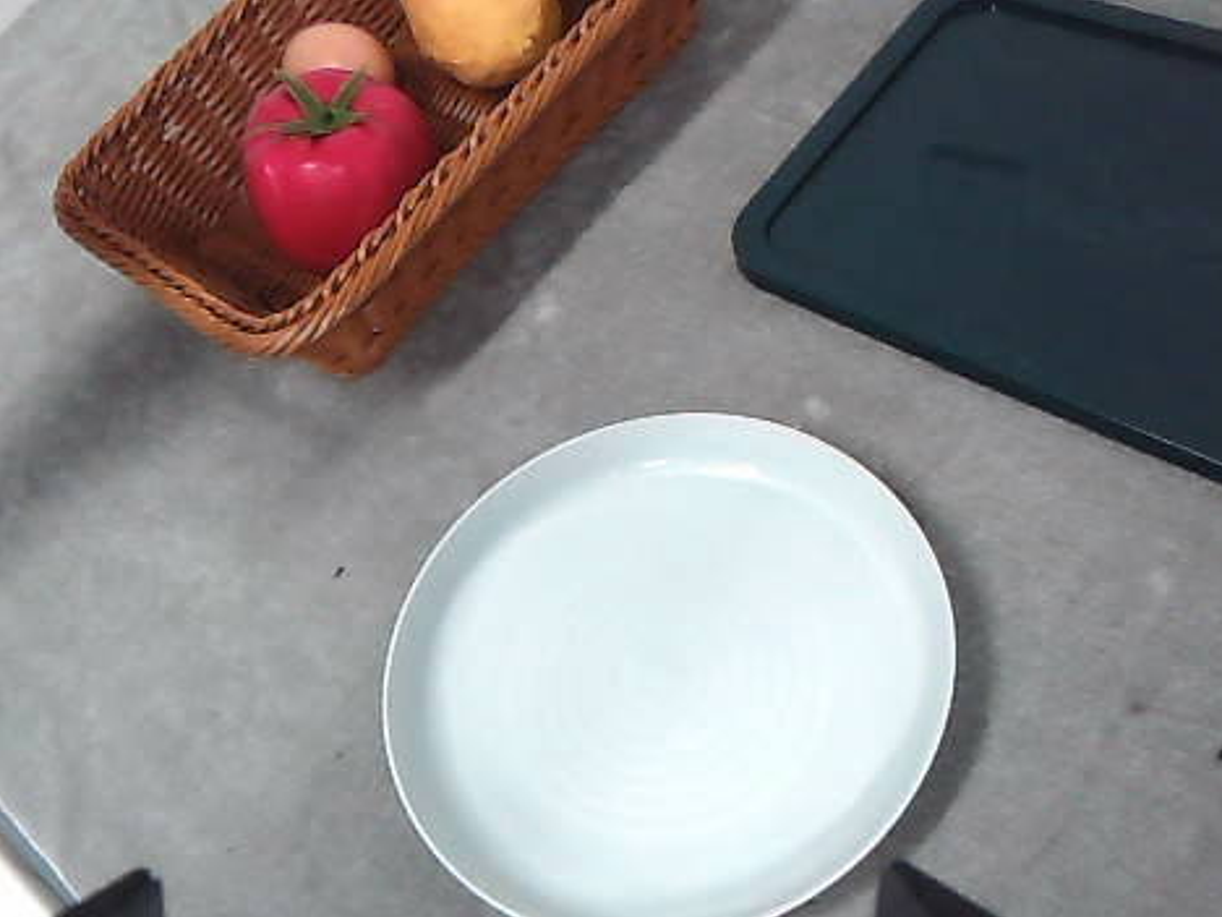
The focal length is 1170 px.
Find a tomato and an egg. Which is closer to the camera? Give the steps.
Tomato: pixel (332, 160), depth ~ 46.5 cm
Egg: pixel (338, 50), depth ~ 52.7 cm
Compare the depths: 46.5 < 52.7
Answer: tomato
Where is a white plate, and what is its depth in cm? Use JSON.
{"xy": [669, 677], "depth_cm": 38.8}
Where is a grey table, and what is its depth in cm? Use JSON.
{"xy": [131, 495], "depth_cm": 51.8}
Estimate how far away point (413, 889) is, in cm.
38.9
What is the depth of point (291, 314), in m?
0.44
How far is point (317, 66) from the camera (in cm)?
52.6
